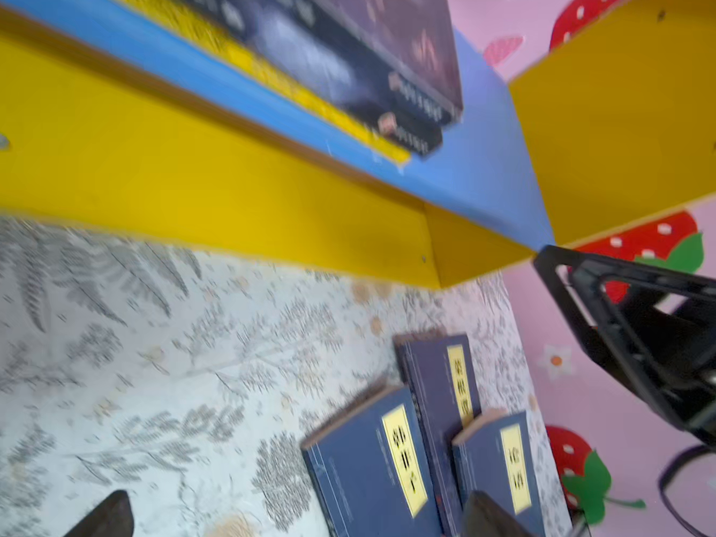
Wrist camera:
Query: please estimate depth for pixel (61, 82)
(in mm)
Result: Pixel (61, 82) sits about 210 millimetres away.
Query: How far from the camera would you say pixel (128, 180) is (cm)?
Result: Somewhere near 22.3 centimetres.
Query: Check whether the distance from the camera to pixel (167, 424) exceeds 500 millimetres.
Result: Nope
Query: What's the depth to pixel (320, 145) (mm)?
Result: I'd estimate 184 millimetres.
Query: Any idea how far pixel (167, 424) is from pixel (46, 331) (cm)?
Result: Roughly 8.5 centimetres in a straight line.
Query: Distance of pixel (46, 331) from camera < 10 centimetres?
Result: Nope
